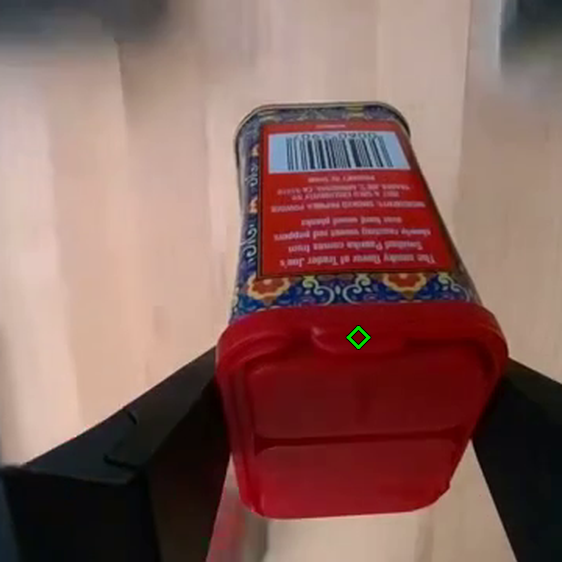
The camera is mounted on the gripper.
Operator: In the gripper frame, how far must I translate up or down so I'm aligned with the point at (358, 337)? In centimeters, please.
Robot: up by 2.2
